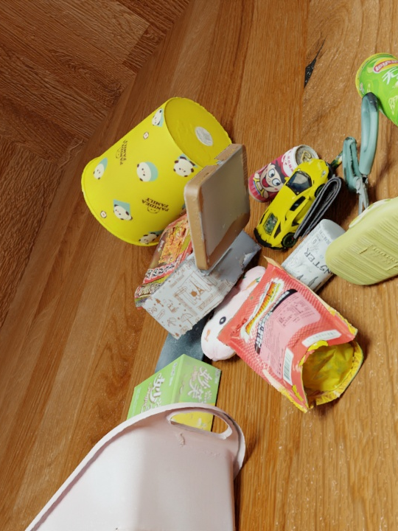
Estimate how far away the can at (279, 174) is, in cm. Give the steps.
Edge pixels: (252, 197), (308, 145)
Physical span ≈ 12.2 cm
Apparent span = sqrt((308 - 252)^2 + (197 - 145)^2) = 76 px
Focal length ≈ 680 px
Distance from the camera = focal length * physical span / apparent span = 680 * 12.2 / 76 = 109.2 cm
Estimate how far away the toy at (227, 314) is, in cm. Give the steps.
Edge pixels: (251, 268), (218, 360)
Physical span ≈ 14.5 cm
Apparent span = sqrt((251 - 218)^2 + (360 - 268)^2) = 98 px
Distance from the camera = focal length * physical span / apparent span = 680 * 14.5 / 98 = 100.6 cm
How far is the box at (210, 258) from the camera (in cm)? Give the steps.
Edge pixels: (243, 145), (174, 336)
Physical span ≈ 30.4 cm
Apparent span = sqrt((243 - 174)^2 + (336 - 145)^2) = 203 px
Distance from the camera = focal length * physical span / apparent span = 680 * 30.4 / 203 = 101.8 cm
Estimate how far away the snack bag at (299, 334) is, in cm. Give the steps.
Edge pixels: (244, 300), (347, 386)
Physical span ≈ 15.8 cm
Apparent span = sqrt((347 - 244)^2 + (386 - 300)^2) = 134 px
Distance from the camera = focal length * physical span / apparent span = 680 * 15.8 / 134 = 80.2 cm
